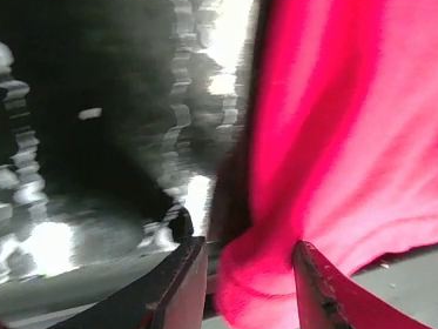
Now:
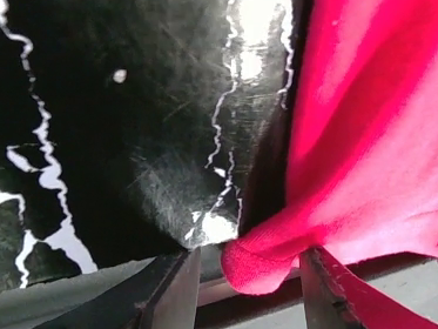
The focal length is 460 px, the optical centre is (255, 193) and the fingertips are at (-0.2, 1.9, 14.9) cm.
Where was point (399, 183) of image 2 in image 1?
[350, 205]
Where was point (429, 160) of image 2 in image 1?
[370, 186]
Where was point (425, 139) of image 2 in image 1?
[364, 170]
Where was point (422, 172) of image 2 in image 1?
[367, 195]
